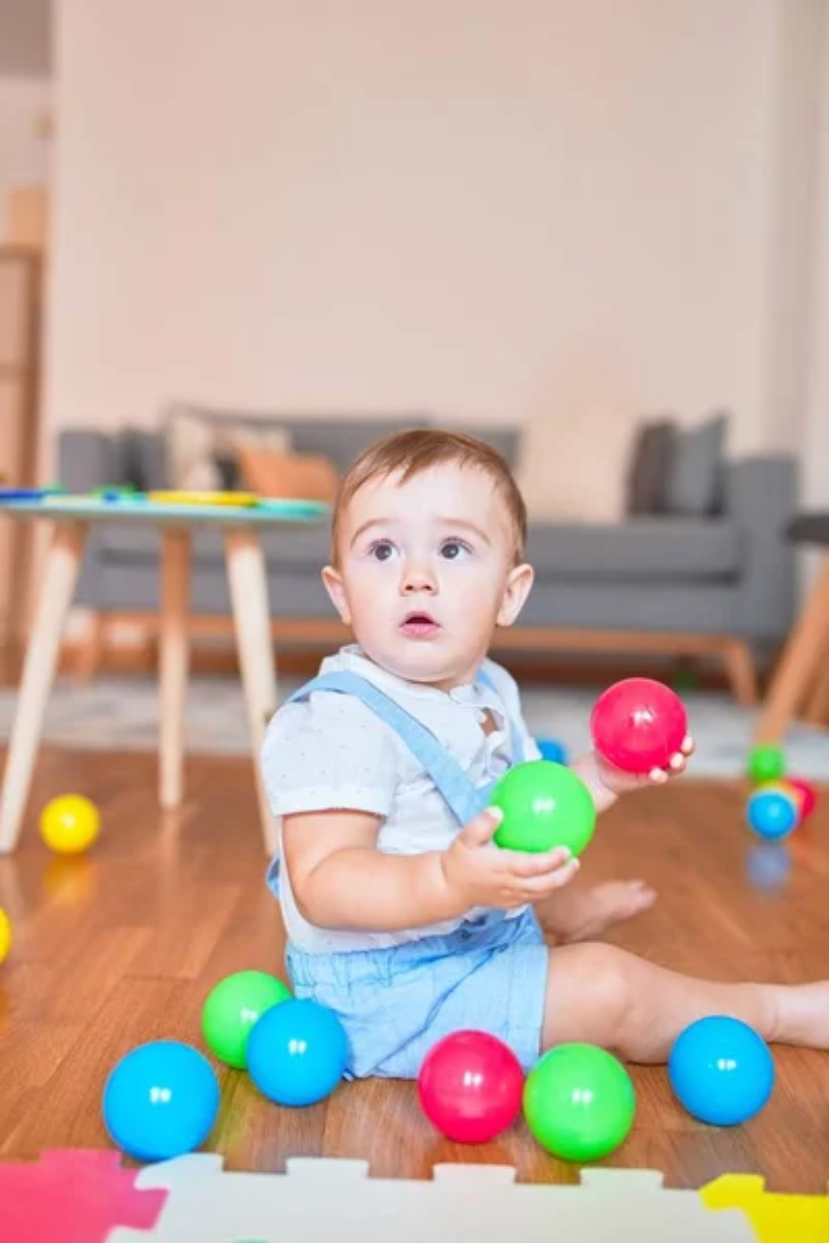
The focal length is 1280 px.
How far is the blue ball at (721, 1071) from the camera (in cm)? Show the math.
Edge pixels: (721, 1016), (721, 1127)
Actual size ≈ 7.7 cm
Apparent size = 1127 - 1016 = 111 px
Distance = focal length × actual size / apparent size = 1280 × 7.7 / 111 = 88.8 cm
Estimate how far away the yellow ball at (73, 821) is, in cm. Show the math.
Edge pixels: (70, 793), (70, 856)
Actual size ≈ 8.0 cm
Apparent size = 856 - 793 = 63 px
Distance = focal length × actual size / apparent size = 1280 × 8.0 / 63 = 162.5 cm
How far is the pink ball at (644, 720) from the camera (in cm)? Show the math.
Edge pixels: (637, 677), (637, 776)
Actual size ≈ 7.6 cm
Apparent size = 776 - 677 = 99 px
Distance = focal length × actual size / apparent size = 1280 × 7.6 / 99 = 98.3 cm
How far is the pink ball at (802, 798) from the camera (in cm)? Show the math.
Edge pixels: (788, 777), (805, 820)
Actual size ≈ 7.2 cm
Apparent size = √((805 - 788)² + (820 - 777)²) = 46 px
Distance = focal length × actual size / apparent size = 1280 × 7.2 / 46 = 200.3 cm
